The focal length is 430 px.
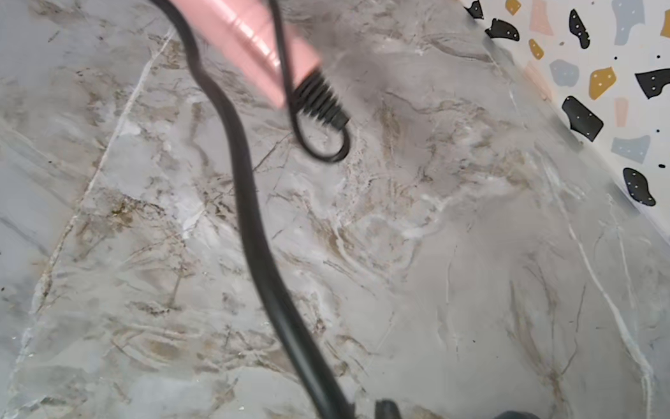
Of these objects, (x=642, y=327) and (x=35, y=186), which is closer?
(x=35, y=186)

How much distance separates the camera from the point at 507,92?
1.666ft

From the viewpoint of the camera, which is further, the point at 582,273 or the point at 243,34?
the point at 582,273

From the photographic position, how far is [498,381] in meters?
0.370

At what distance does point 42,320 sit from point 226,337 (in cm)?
13.4

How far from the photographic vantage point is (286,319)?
94 mm

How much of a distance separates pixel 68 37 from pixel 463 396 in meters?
0.496

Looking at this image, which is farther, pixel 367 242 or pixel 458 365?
pixel 367 242

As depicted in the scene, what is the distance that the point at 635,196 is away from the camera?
479 mm

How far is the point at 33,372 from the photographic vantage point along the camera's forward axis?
0.329m

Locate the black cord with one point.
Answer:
[252, 222]

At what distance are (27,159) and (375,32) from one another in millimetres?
377

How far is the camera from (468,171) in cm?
45.4

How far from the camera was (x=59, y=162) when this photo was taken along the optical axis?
394 mm

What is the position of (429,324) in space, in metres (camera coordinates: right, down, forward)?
(0.085, 0.094, 0.382)

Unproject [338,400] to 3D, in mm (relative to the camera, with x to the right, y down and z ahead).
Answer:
(1, 36, 89)

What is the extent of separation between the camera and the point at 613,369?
38.8 cm

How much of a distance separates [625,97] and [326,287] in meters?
0.379
